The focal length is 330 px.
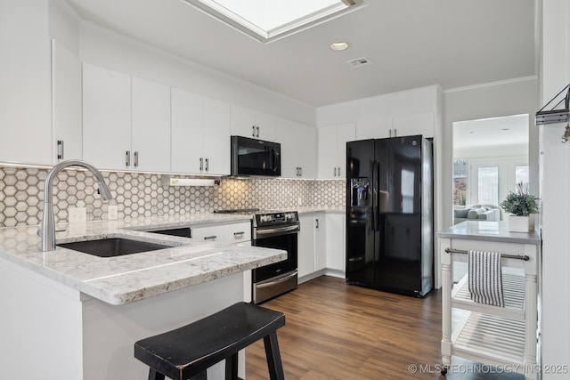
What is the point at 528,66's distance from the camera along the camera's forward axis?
3.29 m

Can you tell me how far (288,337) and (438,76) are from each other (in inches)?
122

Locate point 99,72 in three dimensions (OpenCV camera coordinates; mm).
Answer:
(-1394, -883, 2457)

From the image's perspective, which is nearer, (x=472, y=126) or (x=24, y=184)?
(x=24, y=184)

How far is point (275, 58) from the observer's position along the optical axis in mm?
3084

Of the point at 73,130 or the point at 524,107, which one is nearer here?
the point at 73,130

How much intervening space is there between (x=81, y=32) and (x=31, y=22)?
0.49 m

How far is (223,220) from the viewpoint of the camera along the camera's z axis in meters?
3.00

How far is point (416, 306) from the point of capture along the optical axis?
3.35 m

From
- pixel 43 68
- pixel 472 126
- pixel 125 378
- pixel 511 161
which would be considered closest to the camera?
pixel 125 378

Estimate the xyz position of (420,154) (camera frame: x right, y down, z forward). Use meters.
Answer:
(1.49, -0.39, 3.59)

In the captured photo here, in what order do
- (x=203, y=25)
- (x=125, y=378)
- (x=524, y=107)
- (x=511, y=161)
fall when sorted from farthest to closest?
(x=511, y=161) > (x=524, y=107) > (x=203, y=25) > (x=125, y=378)

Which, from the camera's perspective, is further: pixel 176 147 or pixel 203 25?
pixel 176 147

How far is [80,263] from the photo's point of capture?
1.10 metres

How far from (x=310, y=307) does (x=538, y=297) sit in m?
1.90

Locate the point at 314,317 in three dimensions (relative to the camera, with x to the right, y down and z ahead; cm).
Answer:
(28, 119, 307)

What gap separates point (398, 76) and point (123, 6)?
8.89 ft

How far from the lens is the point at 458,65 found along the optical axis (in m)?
3.28

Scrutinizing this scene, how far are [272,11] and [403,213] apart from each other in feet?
8.26

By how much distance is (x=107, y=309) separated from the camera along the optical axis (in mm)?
972

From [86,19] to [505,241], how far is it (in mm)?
3213

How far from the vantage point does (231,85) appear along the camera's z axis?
3.61m

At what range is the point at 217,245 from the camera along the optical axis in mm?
1446
